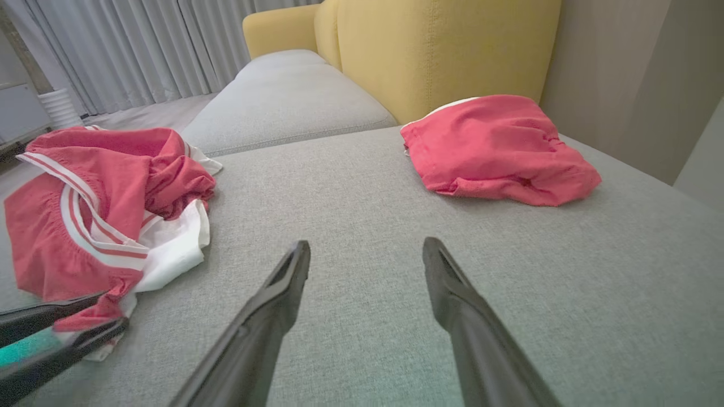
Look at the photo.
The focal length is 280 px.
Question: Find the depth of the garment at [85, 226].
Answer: 207 millimetres.

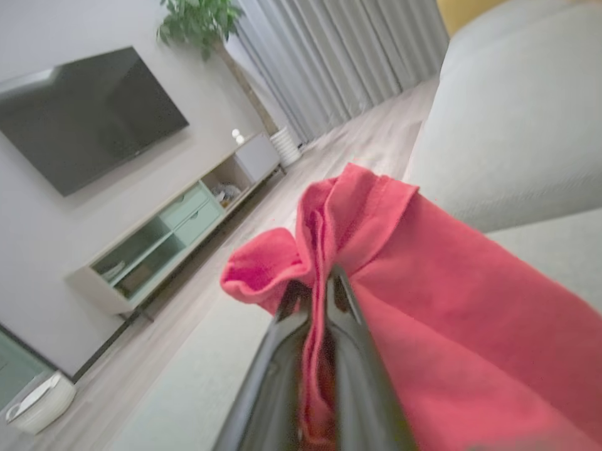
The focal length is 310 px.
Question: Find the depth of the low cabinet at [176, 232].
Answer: 2159 millimetres.

